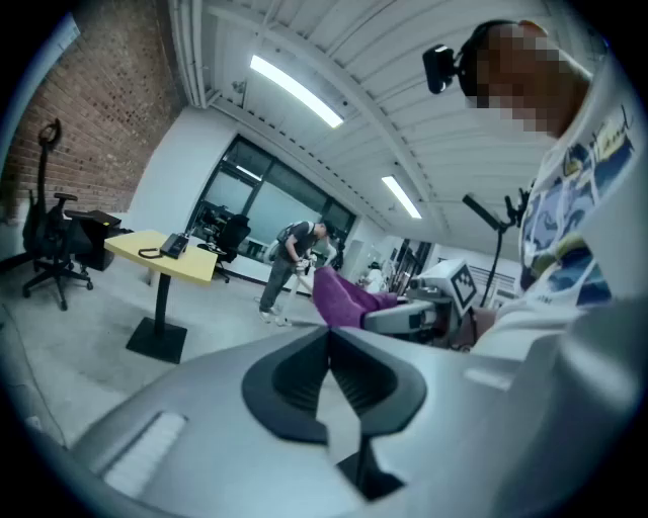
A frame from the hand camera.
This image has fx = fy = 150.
pixel (426, 202) depth value ... 2.1 m
pixel (398, 173) observed depth ... 2.1 m
pixel (379, 172) distance to camera ... 2.3 m
pixel (356, 206) z-depth ... 3.6 m
depth diff pixel (193, 312) - pixel (330, 294) ... 1.0 m
distance pixel (398, 173) to pixel (426, 202) ... 0.7 m
Euclidean pixel (330, 294)–pixel (356, 206) ... 3.7 m
